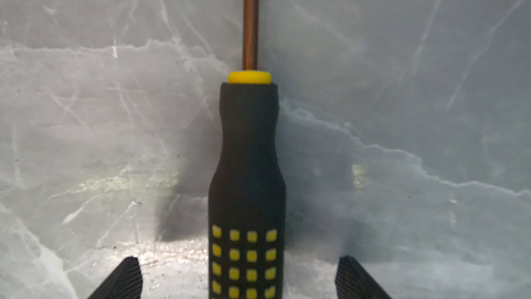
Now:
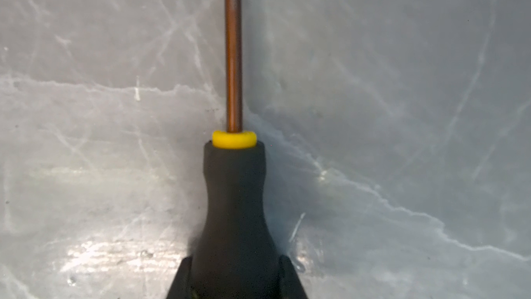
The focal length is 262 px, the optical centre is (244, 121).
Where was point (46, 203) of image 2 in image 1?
[47, 159]
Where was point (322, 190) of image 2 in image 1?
[292, 131]
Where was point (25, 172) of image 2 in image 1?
[29, 131]
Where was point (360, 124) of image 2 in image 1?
[323, 62]
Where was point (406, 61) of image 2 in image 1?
out of view
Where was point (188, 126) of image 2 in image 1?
[161, 78]
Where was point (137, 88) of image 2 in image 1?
[114, 47]
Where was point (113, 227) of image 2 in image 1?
[104, 178]
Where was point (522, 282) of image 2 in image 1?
[516, 219]
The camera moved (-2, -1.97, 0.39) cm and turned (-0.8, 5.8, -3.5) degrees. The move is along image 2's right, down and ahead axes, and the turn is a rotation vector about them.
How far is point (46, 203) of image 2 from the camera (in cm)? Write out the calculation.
Match in image 1: (47, 159)
Lens distortion: small, but non-square pixels can throw off triangulation
Depth ≈ 9.4 cm
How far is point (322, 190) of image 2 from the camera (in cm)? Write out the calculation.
Match in image 1: (292, 131)
Lens distortion: small
Without the rotation = (292, 131) rotated by (0.8, -5.8, 3.5) degrees = (264, 129)
Shift in y = 129 - 190 = -61 px
Pixels from centre = 129 - 121 = 8 px
Depth = (focal length · move down - pixels from centre · move ahead) / shift = (262 · (-1.97) - 8 · 0.39) / (-61) = (-516.14 - 3.12) / (-61) = -519.26 / (-61) = 8.5 cm
